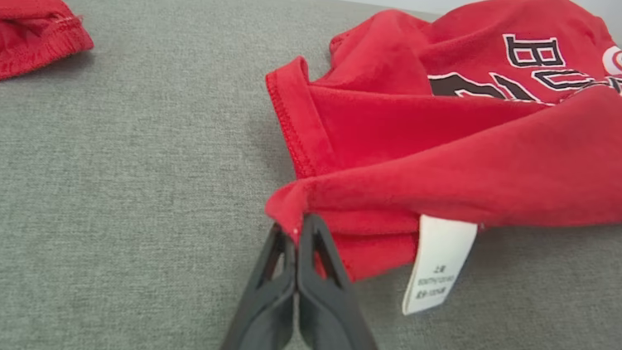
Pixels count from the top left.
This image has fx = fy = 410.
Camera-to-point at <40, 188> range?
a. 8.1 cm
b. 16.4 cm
b. 16.4 cm
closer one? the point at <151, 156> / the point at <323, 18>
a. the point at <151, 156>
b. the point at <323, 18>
a. the point at <151, 156>
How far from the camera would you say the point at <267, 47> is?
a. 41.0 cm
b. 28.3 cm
b. 28.3 cm
